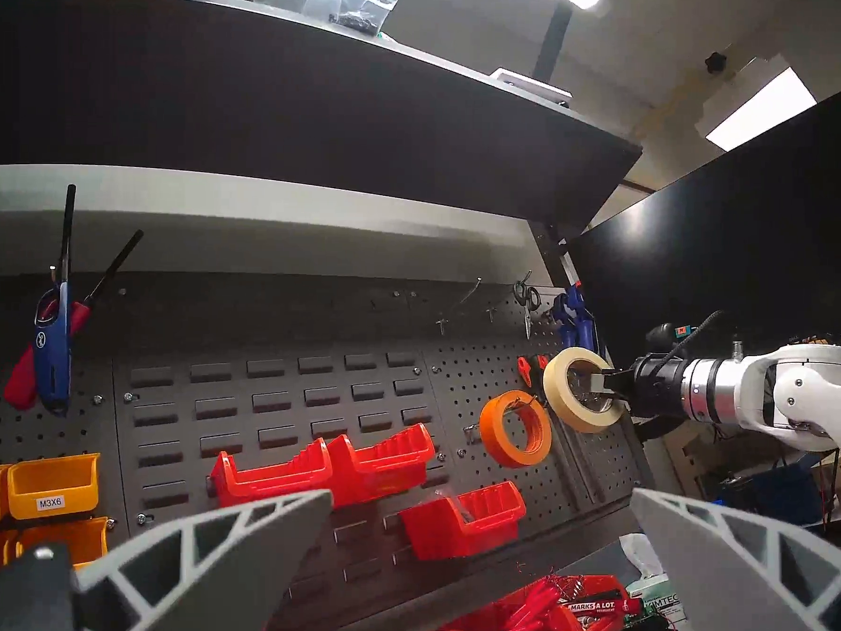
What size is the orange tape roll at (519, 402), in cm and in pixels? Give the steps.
True size ~ 11.5 cm
Opposite edges: (503, 393), (527, 466)
Size in pixels = sqrt((527 - 503)**2 + (466 - 393)**2) = 77 px
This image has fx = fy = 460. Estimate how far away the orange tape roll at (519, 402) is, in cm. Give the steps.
Depth = focal length * true size / size in pixels = 460 * 11.5 / 77 = 68.7 cm
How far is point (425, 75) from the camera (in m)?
0.64
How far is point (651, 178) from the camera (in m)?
1.36
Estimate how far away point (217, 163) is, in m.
0.67
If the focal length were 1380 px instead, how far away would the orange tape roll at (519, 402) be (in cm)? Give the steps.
Depth = focal length * true size / size in pixels = 1380 * 11.5 / 77 = 206.1 cm
